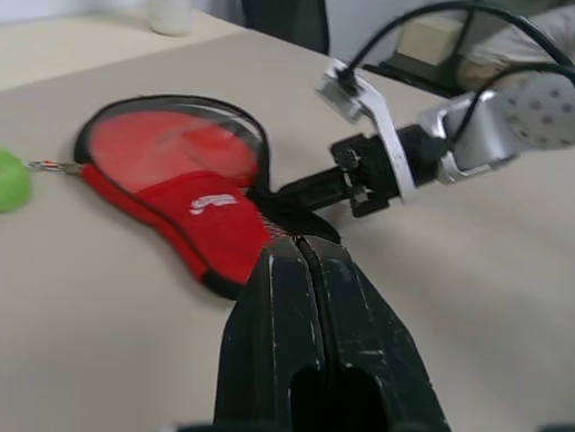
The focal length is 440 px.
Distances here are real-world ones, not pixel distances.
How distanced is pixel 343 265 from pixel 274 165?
37.7cm

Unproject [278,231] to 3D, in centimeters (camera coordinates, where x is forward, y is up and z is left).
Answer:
(34.0, -1.2, 0.7)

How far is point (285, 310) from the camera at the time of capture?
67 mm

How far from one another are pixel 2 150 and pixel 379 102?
0.29 metres

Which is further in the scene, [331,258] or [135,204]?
[135,204]

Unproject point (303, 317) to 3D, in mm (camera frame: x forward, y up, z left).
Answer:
(66, -15, -2)

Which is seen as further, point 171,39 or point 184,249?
point 171,39

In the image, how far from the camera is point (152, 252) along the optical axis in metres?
0.31

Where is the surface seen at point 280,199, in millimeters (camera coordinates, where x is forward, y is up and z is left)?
(355, 13, 6)

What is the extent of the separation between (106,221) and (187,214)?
66 millimetres

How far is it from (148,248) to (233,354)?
0.857 ft

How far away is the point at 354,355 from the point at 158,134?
38.3 centimetres

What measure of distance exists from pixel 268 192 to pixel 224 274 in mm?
107

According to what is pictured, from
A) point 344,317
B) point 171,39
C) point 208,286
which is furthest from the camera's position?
point 171,39

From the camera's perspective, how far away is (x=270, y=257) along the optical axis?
79 millimetres

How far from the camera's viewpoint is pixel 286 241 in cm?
8.9

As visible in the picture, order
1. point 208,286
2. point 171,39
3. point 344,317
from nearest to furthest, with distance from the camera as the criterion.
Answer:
point 344,317 → point 208,286 → point 171,39

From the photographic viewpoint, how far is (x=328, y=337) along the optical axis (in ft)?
0.21

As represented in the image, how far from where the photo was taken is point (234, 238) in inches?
12.18

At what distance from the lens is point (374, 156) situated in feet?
1.07

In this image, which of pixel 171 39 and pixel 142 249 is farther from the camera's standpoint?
pixel 171 39

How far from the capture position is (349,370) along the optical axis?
6.1 cm

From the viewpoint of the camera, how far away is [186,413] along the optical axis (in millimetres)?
221
